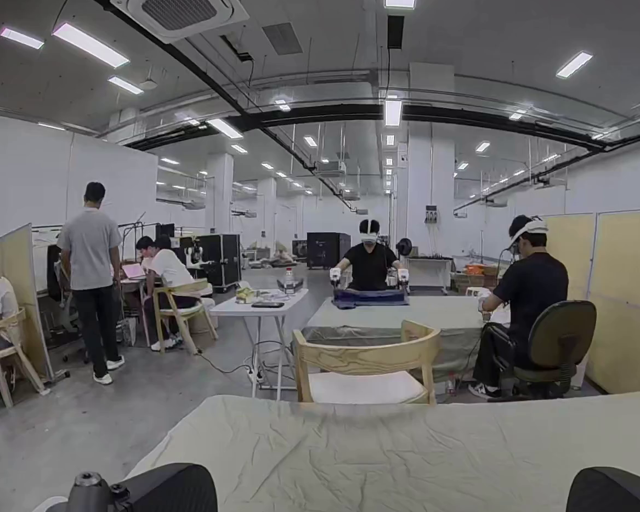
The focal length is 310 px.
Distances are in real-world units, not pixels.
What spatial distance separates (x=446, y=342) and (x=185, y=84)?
8163 millimetres

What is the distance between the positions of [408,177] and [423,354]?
5916 mm

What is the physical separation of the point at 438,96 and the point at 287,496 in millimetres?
7402

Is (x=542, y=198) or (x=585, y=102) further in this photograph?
(x=585, y=102)

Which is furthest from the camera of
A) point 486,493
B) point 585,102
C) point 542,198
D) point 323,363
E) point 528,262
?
point 585,102

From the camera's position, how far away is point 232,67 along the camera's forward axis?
6.58 meters

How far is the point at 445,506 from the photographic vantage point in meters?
0.47

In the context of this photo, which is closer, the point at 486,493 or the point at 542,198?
the point at 486,493

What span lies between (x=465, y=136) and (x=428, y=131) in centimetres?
193.6

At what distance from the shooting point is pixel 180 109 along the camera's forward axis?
22.684ft

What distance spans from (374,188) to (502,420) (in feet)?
25.48

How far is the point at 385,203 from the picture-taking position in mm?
8088

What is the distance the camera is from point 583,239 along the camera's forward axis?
195.8 cm

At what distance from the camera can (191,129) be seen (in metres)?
6.58

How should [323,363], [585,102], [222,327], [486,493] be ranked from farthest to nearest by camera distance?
[585,102], [222,327], [323,363], [486,493]

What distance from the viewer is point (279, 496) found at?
55.4cm

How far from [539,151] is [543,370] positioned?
8.87 metres

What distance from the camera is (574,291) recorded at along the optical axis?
6.562 ft

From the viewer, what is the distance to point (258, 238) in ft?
28.65

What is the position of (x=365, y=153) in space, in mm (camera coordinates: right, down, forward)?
(1101, -2758, 8062)

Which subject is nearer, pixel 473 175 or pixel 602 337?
pixel 602 337

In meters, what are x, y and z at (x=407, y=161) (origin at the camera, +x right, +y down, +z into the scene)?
(1.759, -2.053, 6.348)

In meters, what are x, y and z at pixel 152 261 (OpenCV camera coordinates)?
(-1.798, -0.007, 3.102)
